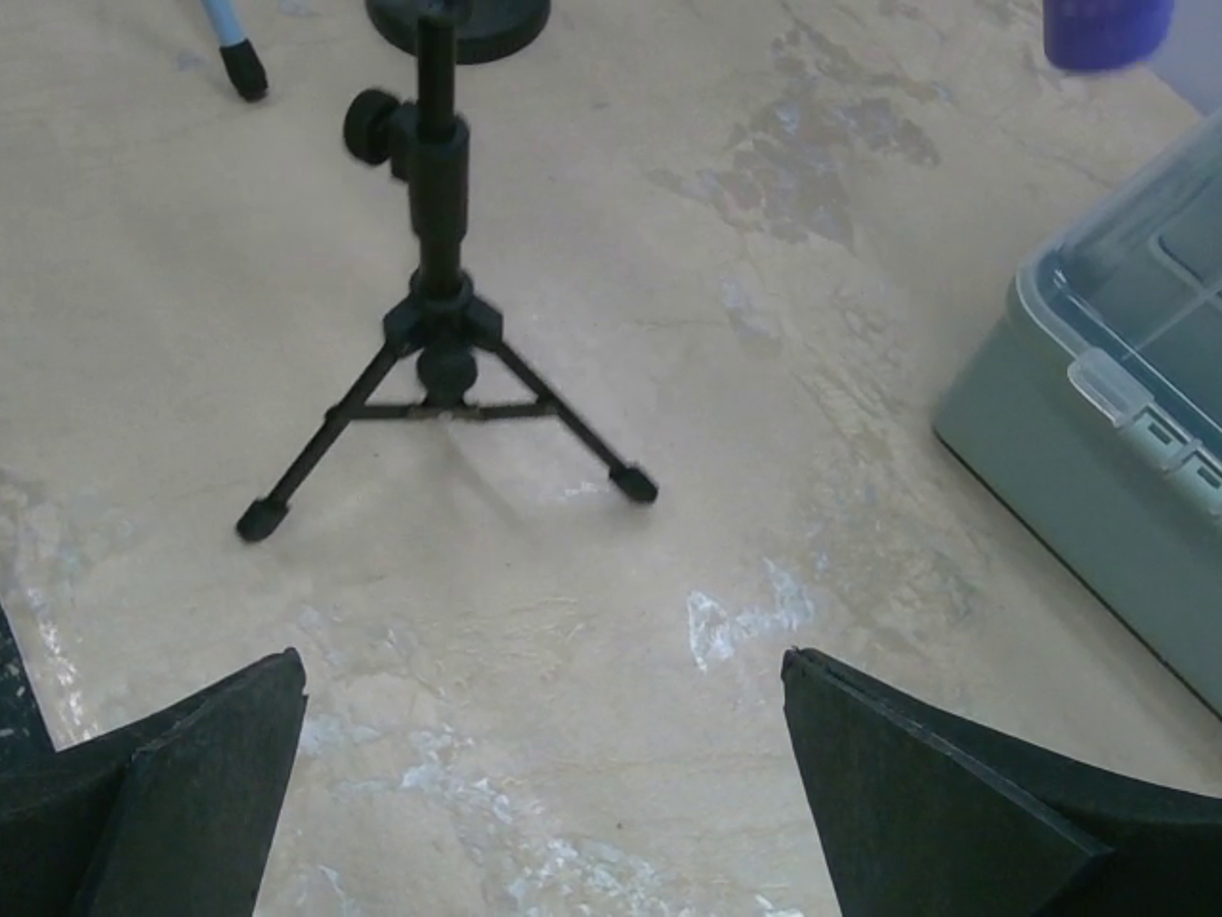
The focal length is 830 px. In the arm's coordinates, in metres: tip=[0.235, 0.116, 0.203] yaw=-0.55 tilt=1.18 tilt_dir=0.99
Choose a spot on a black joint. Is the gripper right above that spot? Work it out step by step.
Black joint: at (245, 71)
Spot straight below the gripper: (508, 778)
Error right in the image ≈ -0.145 m
Error up in the image ≈ 0.351 m
Image right, in the arm's axes = (cos(yaw), sin(yaw)) = (cos(-0.55), sin(-0.55)) = (0.853, -0.523)
Image up, in the arm's axes = (-sin(yaw), cos(yaw)) = (0.523, 0.853)
Move = error right × image right + error up × image up = -0.145 × (0.853, -0.523) + 0.351 × (0.523, 0.853) = (0.060, 0.375) m
Target = tip + move = (0.235, 0.116) + (0.060, 0.375) = (0.295, 0.491) m
Length of the move = √(0.060² + 0.375²) = 0.380 m
Lined up (within 0.02 m)? 0.380 ≥ 0.02, so no
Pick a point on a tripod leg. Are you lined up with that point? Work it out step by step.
Tripod leg: at (627, 476)
Spot straight below the gripper: (508, 778)
Error right in the image ≈ 0.050 m
Error up in the image ≈ 0.122 m
Image right, in the arm's axes = (cos(yaw), sin(yaw)) = (cos(-0.55), sin(-0.55)) = (0.853, -0.523)
Image up, in the arm's axes = (-sin(yaw), cos(yaw)) = (0.523, 0.853)
Move = error right × image right + error up × image up = 0.050 × (0.853, -0.523) + 0.122 × (0.523, 0.853) = (0.106, 0.078) m
Target = tip + move = (0.235, 0.116) + (0.106, 0.078) = (0.341, 0.194) m
Length of the move = √(0.106² + 0.078²) = 0.132 m
Lined up (within 0.02 m)? 0.132 ≥ 0.02, so no
